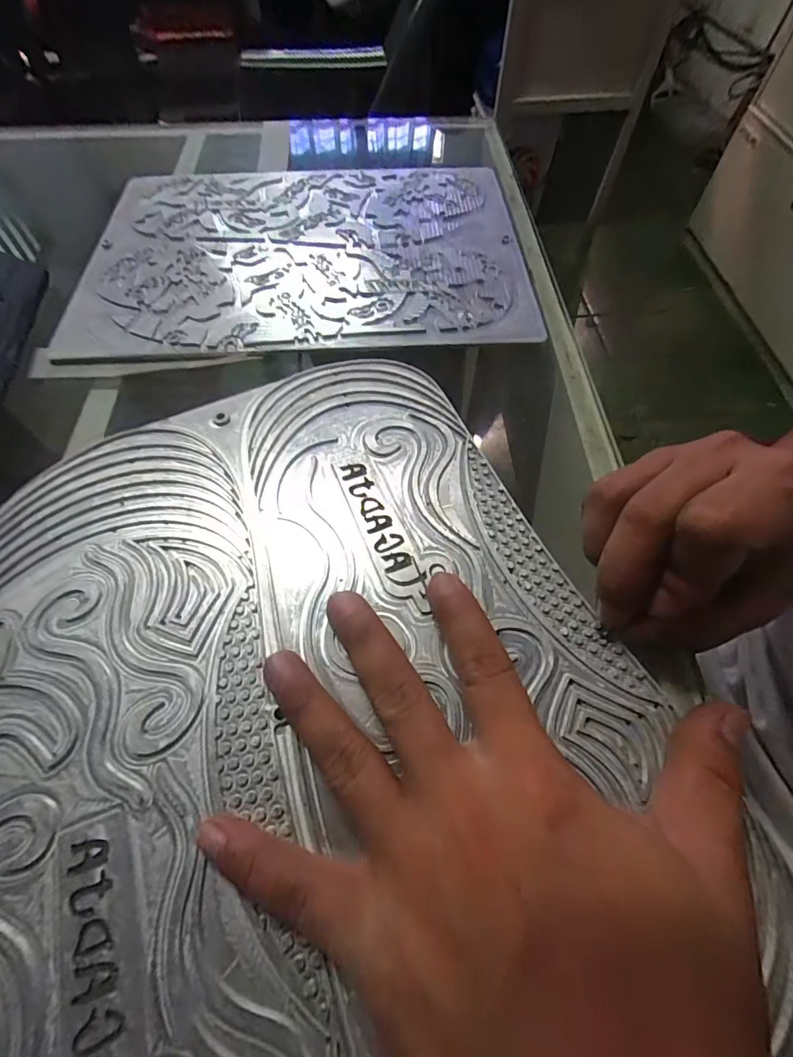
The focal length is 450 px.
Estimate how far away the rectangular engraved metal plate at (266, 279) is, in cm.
30.0
